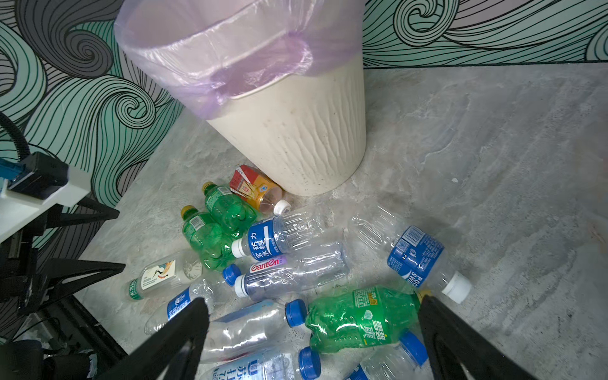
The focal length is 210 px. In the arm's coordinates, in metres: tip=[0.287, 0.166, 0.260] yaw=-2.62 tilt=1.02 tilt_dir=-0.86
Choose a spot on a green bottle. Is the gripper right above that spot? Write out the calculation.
Green bottle: pixel (358, 319)
Where the gripper would land: (358, 316)
Offset right in the picture: about 0.000 m
Offset up in the picture: about -0.004 m
Picture right, in the arm's axes = (cos(yaw), sin(yaw)) = (cos(-2.62), sin(-2.62)) = (-0.867, -0.498)
Picture up, in the arm's axes = (-sin(yaw), cos(yaw)) = (0.498, -0.867)
Move = offset right * picture right + offset up * picture up = 0.000 * (-0.867, -0.498) + (-0.004) * (0.498, -0.867) = (-0.002, 0.003) m
Target = tip + move = (0.287, 0.166) + (-0.002, 0.003) = (0.285, 0.169) m
Length of the move = sqrt((-0.002)^2 + 0.003^2) = 0.004 m
Lined up (within 0.02 m)? 0.004 < 0.02, so yes
